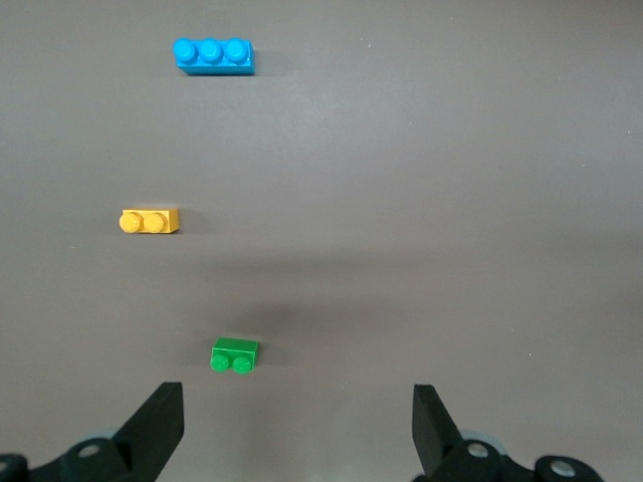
> Find a blue three-stud brick and give the pixel.
[212, 55]
> what is distance of the green two-stud brick to the camera
Around 22.1 in
